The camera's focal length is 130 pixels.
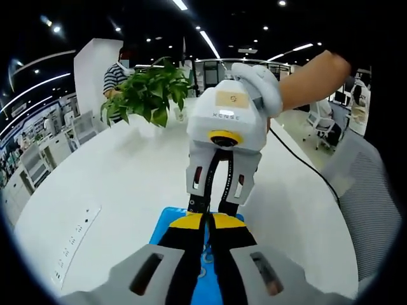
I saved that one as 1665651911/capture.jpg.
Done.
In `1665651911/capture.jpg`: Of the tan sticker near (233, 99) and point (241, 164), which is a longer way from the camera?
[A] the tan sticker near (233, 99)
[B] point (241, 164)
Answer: B
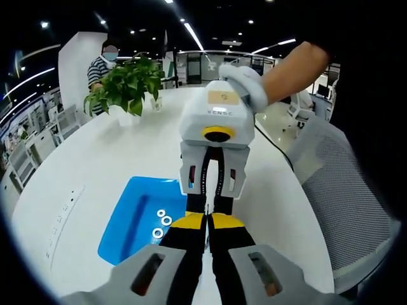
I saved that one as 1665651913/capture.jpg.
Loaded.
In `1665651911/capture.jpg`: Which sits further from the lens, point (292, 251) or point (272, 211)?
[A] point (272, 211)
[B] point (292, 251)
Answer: A
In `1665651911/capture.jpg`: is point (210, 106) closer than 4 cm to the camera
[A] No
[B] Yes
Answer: A
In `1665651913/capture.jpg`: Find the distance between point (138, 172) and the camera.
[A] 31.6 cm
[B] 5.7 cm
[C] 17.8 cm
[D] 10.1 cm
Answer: A
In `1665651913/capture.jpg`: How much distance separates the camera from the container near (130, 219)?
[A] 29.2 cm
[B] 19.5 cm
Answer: B
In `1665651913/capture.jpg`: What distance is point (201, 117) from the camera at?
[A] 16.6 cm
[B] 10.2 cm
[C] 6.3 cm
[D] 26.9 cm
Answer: B
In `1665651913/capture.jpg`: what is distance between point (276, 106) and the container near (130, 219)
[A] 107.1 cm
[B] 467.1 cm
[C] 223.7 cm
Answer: B
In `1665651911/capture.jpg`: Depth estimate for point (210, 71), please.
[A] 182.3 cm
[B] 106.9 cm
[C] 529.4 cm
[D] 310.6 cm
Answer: C
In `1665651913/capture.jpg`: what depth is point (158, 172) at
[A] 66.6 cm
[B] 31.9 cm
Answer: B
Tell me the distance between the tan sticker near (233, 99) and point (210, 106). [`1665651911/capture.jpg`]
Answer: 1.8 cm
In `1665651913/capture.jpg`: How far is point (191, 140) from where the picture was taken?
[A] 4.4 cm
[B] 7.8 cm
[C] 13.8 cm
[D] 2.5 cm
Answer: C
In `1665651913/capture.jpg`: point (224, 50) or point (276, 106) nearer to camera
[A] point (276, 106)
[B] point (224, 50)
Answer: A
